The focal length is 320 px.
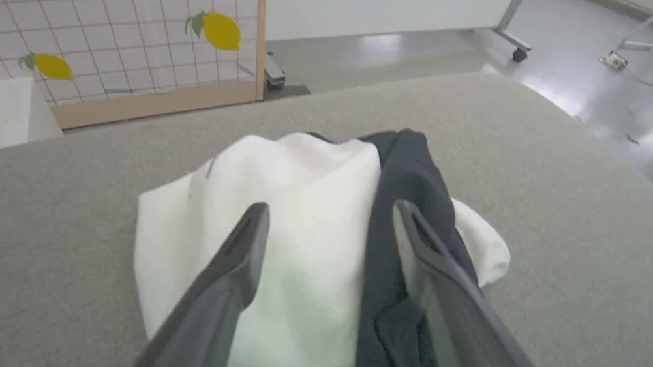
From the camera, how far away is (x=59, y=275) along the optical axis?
0.565 ft

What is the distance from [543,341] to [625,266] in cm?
13.0

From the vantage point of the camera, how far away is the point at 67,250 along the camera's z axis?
0.183m

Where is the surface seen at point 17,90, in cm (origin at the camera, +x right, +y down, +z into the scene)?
(-57.5, -17.3, 56.3)

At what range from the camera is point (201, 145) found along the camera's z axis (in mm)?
267

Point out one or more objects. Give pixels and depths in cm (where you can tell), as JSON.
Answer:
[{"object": "garment", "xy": [307, 259]}, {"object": "grey table", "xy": [0, 259], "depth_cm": 17.2}]

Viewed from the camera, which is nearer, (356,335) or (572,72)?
(356,335)

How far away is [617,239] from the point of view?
11.18 inches

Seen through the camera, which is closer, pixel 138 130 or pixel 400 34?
pixel 138 130

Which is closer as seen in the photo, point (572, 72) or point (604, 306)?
point (604, 306)

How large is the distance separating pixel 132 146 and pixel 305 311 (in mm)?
202

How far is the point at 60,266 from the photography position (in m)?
0.176

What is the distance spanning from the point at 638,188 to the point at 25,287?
1.795 feet

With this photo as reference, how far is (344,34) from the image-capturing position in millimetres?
1109

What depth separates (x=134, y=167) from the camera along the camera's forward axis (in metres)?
0.237

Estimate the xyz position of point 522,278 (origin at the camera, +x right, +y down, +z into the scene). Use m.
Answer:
(0.142, 0.069, 0.232)

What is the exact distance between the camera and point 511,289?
22.4 cm

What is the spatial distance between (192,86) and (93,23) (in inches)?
9.13
